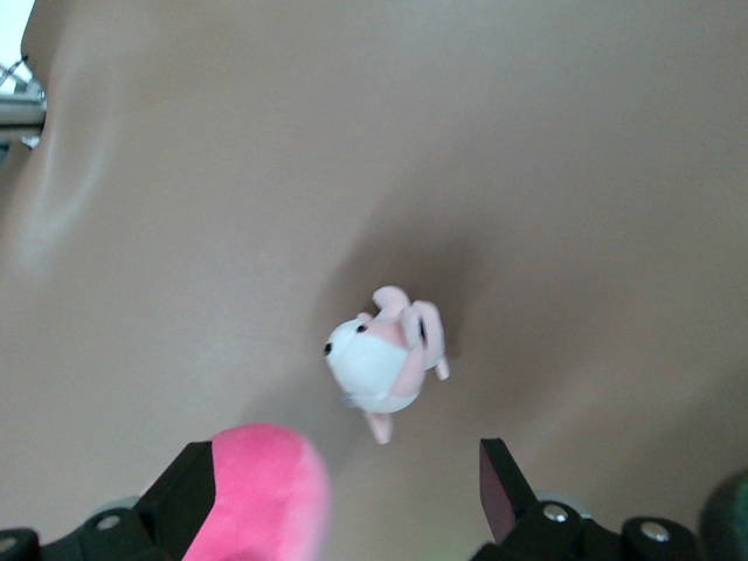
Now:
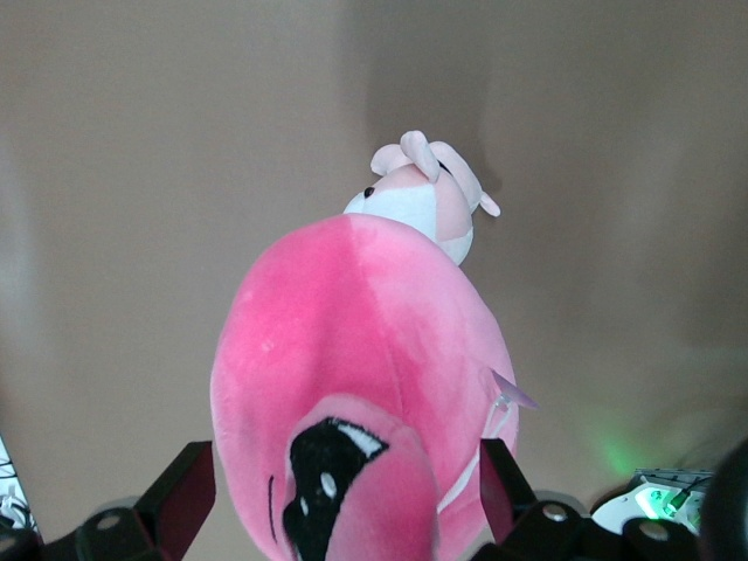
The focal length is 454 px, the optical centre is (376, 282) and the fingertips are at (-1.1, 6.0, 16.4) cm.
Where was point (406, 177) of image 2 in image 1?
[392, 332]
